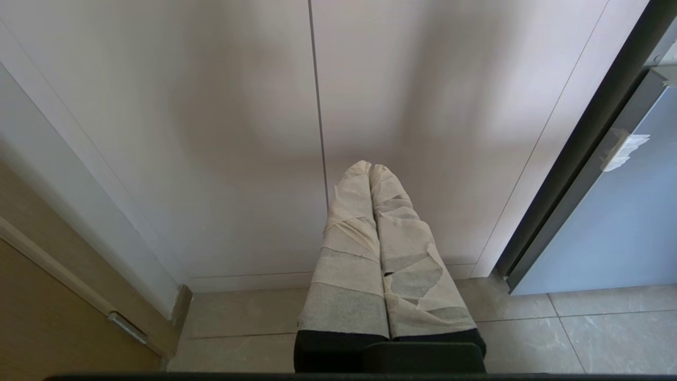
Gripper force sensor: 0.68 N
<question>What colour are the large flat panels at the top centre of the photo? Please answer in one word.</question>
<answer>White</answer>
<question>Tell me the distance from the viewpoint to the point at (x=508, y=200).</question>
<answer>About 87.6cm from the camera.</answer>
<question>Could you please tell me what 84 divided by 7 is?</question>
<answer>12</answer>
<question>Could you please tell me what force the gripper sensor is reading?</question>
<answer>0.68 N</answer>
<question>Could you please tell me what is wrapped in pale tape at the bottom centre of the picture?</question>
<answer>The gripper's two fingers</answer>
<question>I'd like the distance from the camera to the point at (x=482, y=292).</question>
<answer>Estimated at 113.7cm.</answer>
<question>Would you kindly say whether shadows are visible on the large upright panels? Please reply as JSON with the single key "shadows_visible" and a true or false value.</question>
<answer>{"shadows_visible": true}</answer>
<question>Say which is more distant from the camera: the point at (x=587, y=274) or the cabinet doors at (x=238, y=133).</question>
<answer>Farther: the point at (x=587, y=274)</answer>
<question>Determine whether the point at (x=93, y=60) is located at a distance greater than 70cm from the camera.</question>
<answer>no</answer>
